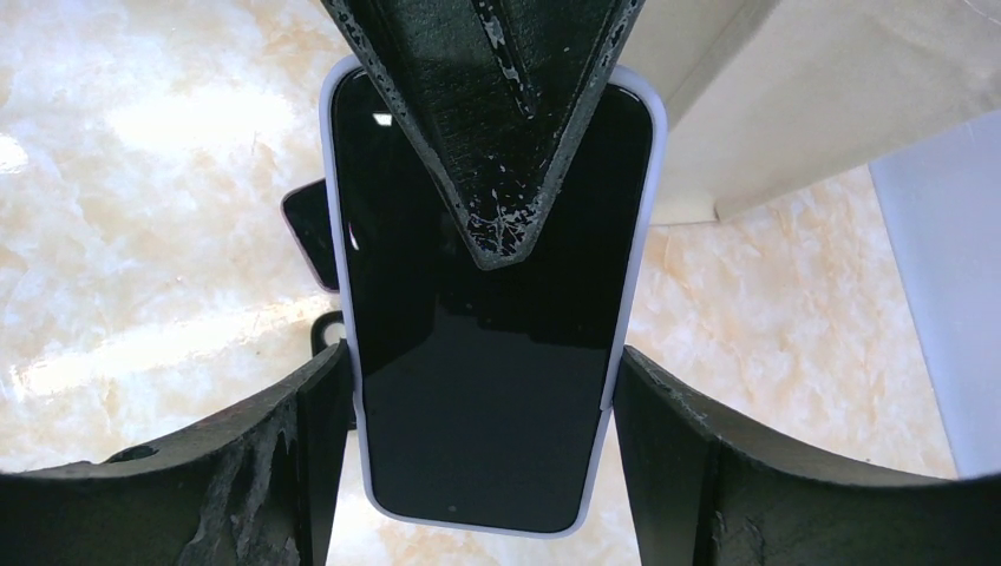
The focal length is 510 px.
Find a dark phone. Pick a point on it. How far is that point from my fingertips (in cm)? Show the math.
Where the fingertips would meet: pixel (487, 357), depth: about 14.9 cm
Dark phone: pixel (484, 342), depth: about 13.5 cm
Ahead = object depth - fingertip depth = 13.5 - 14.9 = -1.4 cm
Right of the fingertips: about 0.0 cm
Down from the fingertips: about -0.6 cm
Distance = sqrt(ahead^2 + right^2 + down^2) = sqrt((-1.4)^2 + 0.0^2 + (-0.6)^2) = 1.5 cm
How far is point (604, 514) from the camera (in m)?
0.371
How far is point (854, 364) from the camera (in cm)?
45.7
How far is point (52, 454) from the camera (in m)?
0.281
